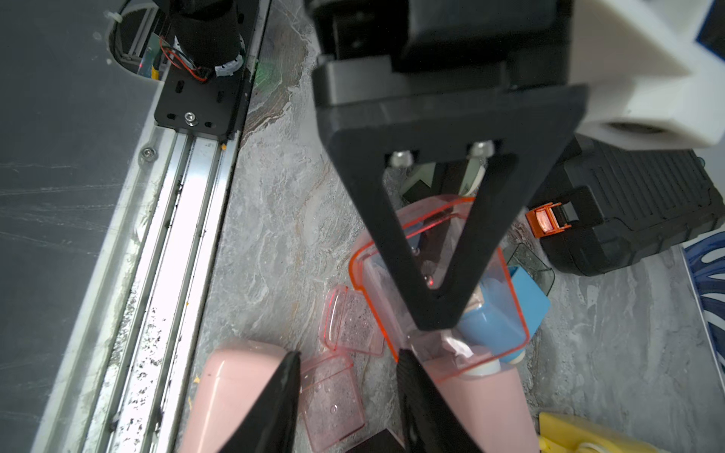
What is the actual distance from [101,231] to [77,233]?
0.016 metres

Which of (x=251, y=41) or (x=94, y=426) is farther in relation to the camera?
(x=251, y=41)

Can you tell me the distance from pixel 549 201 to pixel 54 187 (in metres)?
0.531

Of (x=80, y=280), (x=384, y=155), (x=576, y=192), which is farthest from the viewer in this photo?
(x=576, y=192)

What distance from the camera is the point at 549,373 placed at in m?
0.307

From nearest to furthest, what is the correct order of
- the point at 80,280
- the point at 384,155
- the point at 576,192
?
the point at 384,155 < the point at 80,280 < the point at 576,192

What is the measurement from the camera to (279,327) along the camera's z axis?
0.792 ft

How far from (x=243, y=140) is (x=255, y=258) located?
0.123 metres

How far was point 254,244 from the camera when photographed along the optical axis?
0.255 m

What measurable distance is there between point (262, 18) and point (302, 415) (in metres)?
0.427

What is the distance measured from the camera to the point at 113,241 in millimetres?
223

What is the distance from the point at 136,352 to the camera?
21.0 centimetres

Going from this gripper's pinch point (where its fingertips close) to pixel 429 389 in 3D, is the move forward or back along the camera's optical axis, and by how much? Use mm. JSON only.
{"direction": "back", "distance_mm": 22}

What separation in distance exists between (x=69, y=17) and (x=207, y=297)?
309 millimetres

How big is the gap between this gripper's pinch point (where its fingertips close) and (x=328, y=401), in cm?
17.6

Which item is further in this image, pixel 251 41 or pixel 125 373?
pixel 251 41

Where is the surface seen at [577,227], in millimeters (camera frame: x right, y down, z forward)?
(276, 6, 308)

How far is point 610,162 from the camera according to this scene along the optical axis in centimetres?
32.2

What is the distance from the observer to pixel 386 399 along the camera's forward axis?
249mm

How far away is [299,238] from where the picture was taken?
10.57 inches

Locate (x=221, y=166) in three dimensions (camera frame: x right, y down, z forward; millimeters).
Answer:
(-137, -54, 267)

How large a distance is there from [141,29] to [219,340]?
1.053ft

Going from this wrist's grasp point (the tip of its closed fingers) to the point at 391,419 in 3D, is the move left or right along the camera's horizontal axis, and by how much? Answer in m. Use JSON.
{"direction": "right", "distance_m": 0.038}

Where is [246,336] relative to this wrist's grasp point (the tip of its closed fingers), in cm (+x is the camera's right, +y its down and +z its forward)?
(-9.7, 4.7, 13.8)

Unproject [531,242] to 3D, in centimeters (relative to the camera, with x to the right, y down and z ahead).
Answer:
(25.1, 2.6, 35.3)

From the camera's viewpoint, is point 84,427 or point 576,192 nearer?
point 84,427

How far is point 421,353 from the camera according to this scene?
0.239m
